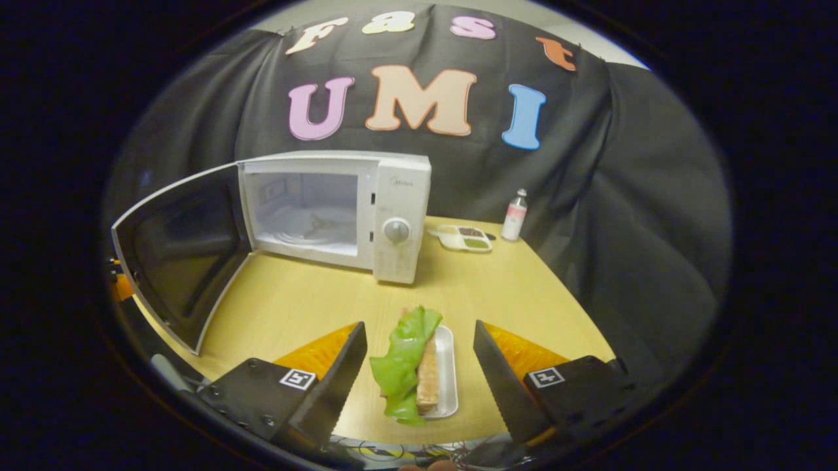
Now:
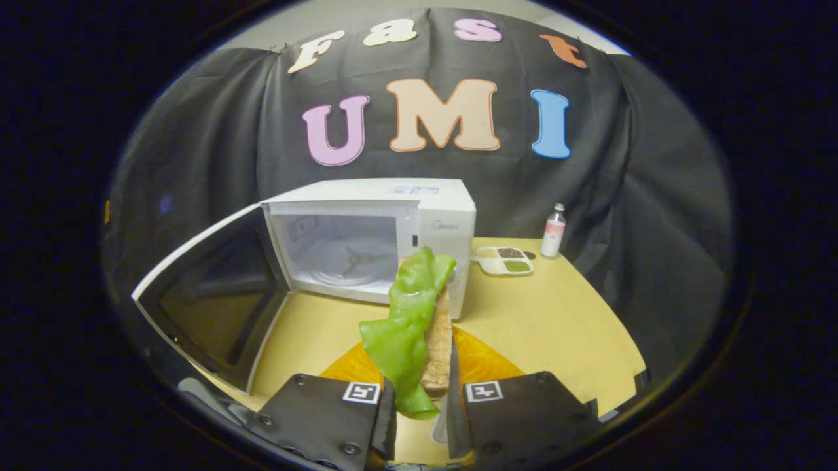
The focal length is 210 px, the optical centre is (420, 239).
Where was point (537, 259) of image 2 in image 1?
[497, 240]
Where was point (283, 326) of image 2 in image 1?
[242, 285]
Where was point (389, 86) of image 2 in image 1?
[374, 70]
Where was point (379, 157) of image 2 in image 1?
[353, 135]
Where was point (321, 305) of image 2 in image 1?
[279, 266]
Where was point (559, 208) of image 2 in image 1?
[522, 193]
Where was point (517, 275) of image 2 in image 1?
[475, 252]
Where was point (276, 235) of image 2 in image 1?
[246, 194]
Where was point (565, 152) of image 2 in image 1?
[535, 144]
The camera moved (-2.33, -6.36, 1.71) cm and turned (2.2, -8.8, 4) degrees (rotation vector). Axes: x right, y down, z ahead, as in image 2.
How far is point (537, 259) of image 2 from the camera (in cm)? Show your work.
In image 1: (497, 240)
Lens distortion: too large to triangulate
Estimated depth ~ 62.3 cm
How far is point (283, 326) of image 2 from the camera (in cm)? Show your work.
In image 1: (242, 285)
Lens distortion: too large to triangulate
Estimated depth ~ 34.6 cm
